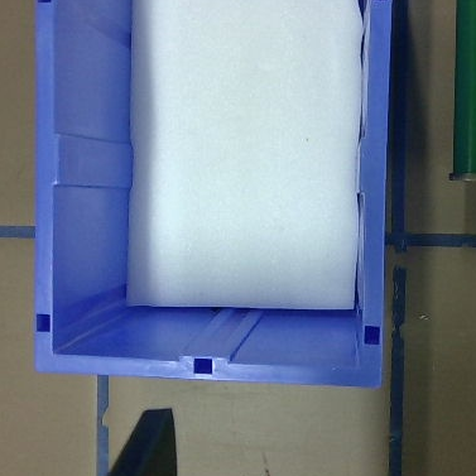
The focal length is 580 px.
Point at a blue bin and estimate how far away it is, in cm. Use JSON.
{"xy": [89, 330], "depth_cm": 37.6}
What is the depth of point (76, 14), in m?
0.36
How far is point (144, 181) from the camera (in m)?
0.43
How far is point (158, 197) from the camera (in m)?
0.43
